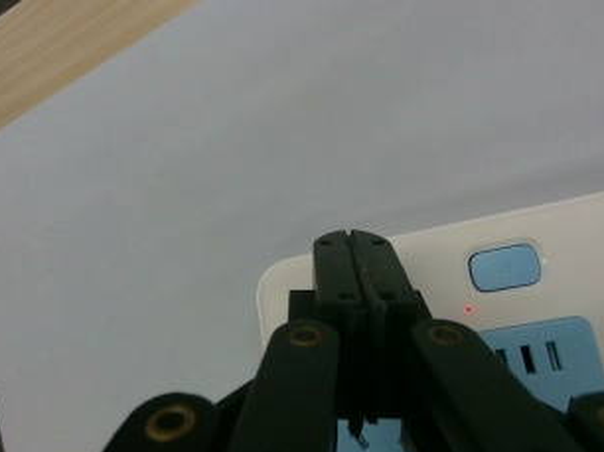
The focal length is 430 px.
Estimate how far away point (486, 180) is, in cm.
15.3
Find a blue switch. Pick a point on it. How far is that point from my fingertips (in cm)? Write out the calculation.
Where the fingertips would meet: pixel (350, 265), depth ~ 11.4 cm
Blue switch: pixel (504, 267), depth ~ 11.9 cm
Forward = object depth - fingertip depth = 11.9 - 11.4 = 0.5 cm
Right of the fingertips ~ 4.3 cm
Down from the fingertips ~ 0.1 cm
Distance = sqrt(forward**2 + right**2 + down**2) = sqrt(0.5**2 + 4.3**2 + 0.1**2) = 4.3 cm
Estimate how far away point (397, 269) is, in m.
0.092
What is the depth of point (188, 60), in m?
0.196
